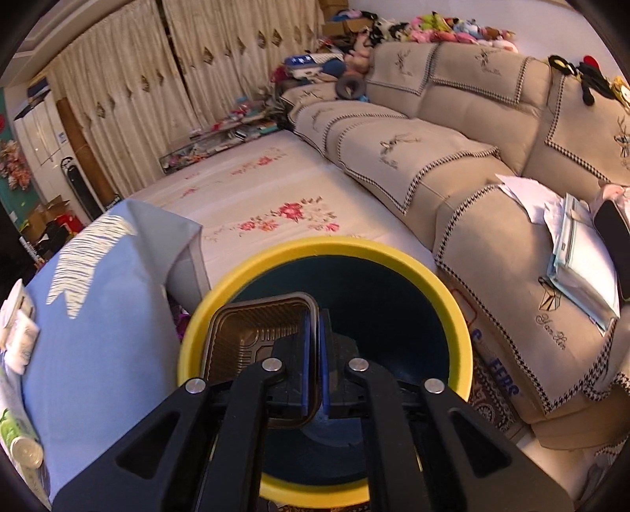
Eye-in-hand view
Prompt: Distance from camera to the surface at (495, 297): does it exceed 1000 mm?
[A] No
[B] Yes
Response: A

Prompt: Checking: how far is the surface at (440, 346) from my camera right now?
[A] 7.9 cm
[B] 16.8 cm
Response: B

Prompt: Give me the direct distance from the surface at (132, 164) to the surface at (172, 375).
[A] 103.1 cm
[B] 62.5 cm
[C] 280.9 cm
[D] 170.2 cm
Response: C

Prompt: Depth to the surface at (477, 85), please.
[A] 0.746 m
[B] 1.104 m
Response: A

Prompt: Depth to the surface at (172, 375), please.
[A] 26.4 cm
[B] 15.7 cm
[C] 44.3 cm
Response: B

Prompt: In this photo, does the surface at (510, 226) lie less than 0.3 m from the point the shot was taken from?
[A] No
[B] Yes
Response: A

